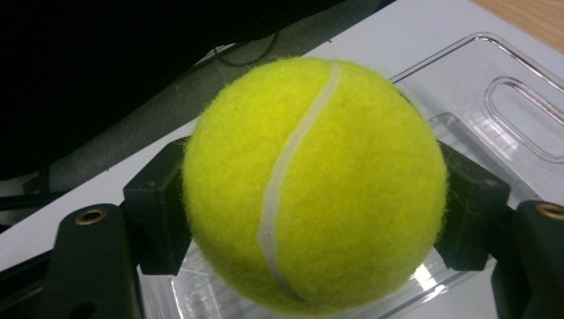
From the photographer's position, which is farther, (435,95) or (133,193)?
(435,95)

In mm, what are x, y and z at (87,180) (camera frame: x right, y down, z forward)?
(-699, 75, 1033)

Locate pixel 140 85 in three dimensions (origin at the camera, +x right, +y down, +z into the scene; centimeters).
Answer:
(-47.9, -24.9, 97.6)

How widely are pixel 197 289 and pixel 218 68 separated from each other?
3.417 ft

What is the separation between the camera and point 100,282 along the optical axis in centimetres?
5.2

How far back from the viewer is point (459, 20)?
265mm

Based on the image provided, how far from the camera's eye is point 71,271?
0.178 ft

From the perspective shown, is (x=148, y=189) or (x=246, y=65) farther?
(x=246, y=65)

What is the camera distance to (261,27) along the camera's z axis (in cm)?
100.7

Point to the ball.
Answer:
(313, 185)

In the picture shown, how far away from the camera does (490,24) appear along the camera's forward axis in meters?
0.256

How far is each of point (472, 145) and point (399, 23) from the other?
0.143 metres

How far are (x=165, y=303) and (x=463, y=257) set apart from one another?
7.97 inches

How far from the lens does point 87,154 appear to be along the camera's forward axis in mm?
1083

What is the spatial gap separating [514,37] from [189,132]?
29.9cm

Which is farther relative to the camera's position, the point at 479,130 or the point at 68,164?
the point at 68,164

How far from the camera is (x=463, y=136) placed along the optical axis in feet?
0.697

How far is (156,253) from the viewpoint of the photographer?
74 millimetres
